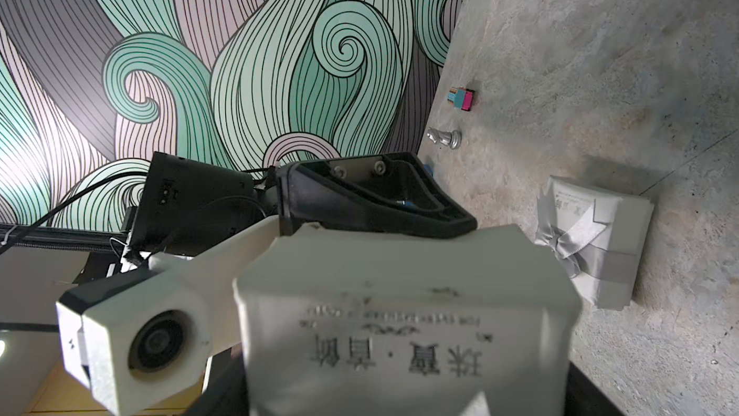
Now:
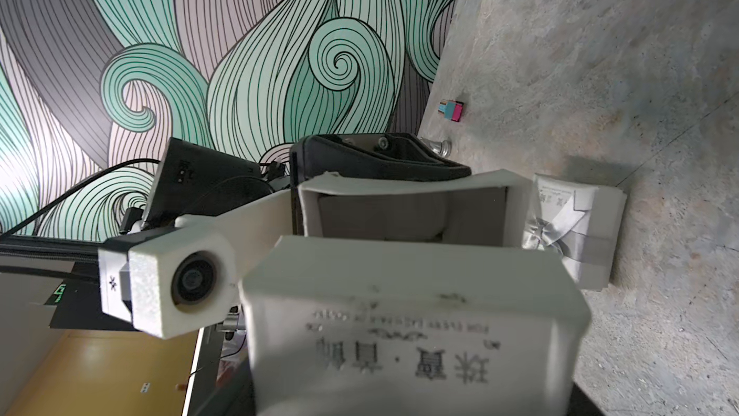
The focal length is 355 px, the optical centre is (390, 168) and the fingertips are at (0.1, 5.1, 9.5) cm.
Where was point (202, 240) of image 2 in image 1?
[167, 299]
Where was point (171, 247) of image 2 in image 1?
[126, 315]
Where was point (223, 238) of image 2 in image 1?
[193, 292]
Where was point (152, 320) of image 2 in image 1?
[108, 396]
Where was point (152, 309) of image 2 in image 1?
[108, 384]
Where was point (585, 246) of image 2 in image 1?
[605, 261]
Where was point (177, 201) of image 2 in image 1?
[162, 223]
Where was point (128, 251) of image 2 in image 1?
[82, 314]
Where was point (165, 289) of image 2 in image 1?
[119, 364]
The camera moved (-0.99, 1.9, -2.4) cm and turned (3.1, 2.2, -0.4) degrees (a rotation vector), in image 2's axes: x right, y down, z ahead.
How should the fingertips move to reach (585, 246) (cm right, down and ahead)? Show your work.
Same point in image 1: (605, 261)
Lens distortion: small
With the camera's turn undone = (605, 261) rotated by (-3.1, -2.2, 0.4) degrees = (589, 281)
Disparity in y = 281 − 246 = 35 px
Pixels from centre = 281 − 168 = 113 px
Depth = (focal length × move down − pixels from centre × move ahead) / disparity = (355 × 1.9 − 113 × (-2.4)) / 35 = (674.5 − (-271.2)) / 35 = 945.7 / 35 = 27.0 cm
Right of the camera ≈ 14.8 cm
Down from the camera ≈ 5.5 cm
From the fingertips = (right, down, depth) − fingertips = (14.8, 5.5, 27.0) − (0.1, 5.1, 9.5) = (14.7, 0.4, 17.5) cm
If I closed now, would that point be between the fingertips? no
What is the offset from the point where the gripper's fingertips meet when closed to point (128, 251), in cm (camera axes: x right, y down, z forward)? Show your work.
Same point in image 1: (82, 314)
Lens distortion: small
With the camera's turn undone = (82, 314) rotated by (-3.1, -2.2, 0.4) degrees = (48, 340)
Disparity in y = 340 − 251 = 89 px
Pixels from centre = 340 − 168 = 172 px
Depth = (focal length × move down − pixels from centre × move ahead) / disparity = (355 × 1.9 − 172 × (-2.4)) / 89 = (674.5 − (-412.8)) / 89 = 1087.3 / 89 = 12.2 cm
Right of the camera ≈ -9.1 cm
Down from the camera ≈ 2.7 cm
From the fingertips = (right, down, depth) − fingertips = (-9.1, 2.7, 12.2) − (0.1, 5.1, 9.5) = (-9.2, -2.4, 2.7) cm
If I closed now, would that point be between the fingertips? no
